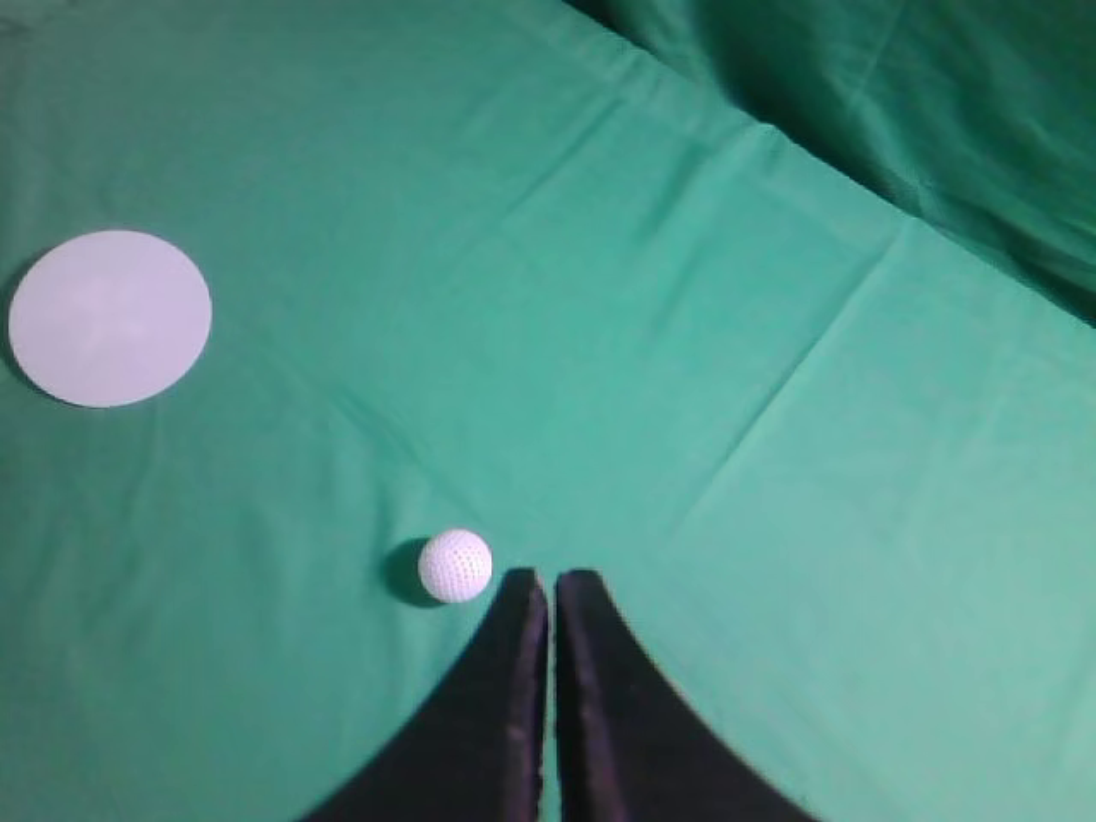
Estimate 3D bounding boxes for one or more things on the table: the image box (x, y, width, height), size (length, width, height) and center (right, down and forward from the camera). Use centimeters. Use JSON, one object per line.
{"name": "white round lid", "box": [9, 229, 203, 179], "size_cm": [11.9, 11.6, 1.7], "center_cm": [-27.9, -6.0, 54.3]}

